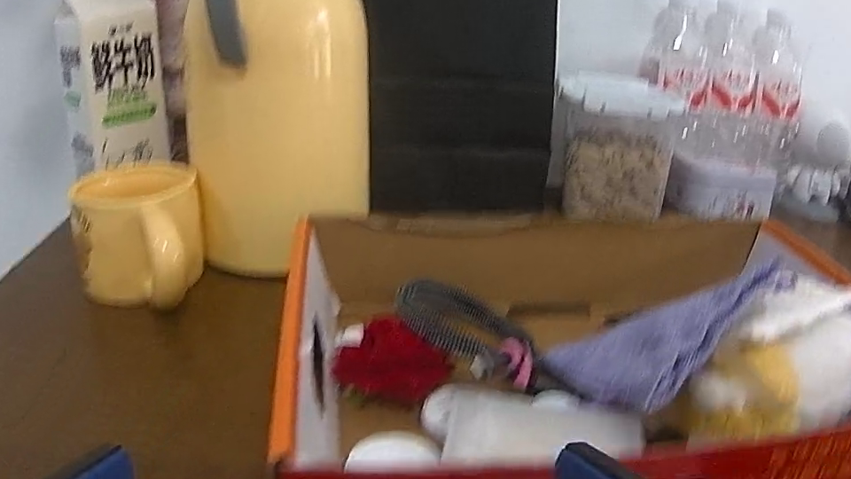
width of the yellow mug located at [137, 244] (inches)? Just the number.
3.7
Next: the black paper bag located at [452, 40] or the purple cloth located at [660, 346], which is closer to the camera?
purple cloth
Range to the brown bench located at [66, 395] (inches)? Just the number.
14.1
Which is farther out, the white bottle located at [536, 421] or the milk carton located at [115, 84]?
milk carton
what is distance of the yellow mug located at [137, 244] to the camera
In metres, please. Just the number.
0.430
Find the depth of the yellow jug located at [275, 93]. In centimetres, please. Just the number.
43.7
